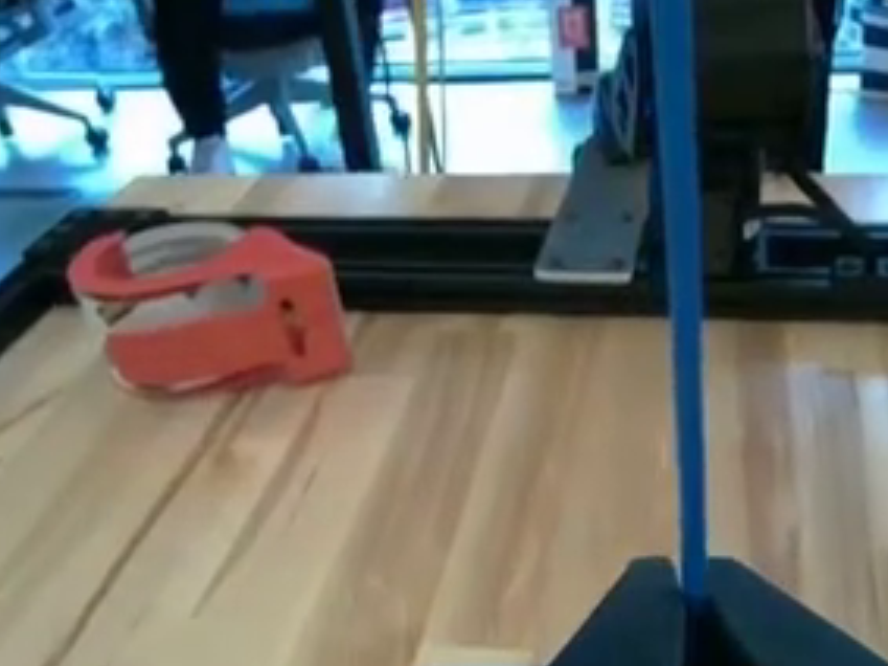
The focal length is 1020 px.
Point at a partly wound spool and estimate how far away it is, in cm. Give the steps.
Pixel: (214, 300)
Endpoints: (94, 314), (335, 295)
Size in the image = √((335 − 94)² + (314 − 295)²) = 242 px
Real size ≈ 11.1 cm
Depth = focal length × real size / size in the image = 1020 × 11.1 / 242 = 46.8 cm
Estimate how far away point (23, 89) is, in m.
3.039
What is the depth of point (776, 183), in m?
0.598
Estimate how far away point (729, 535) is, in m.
0.388
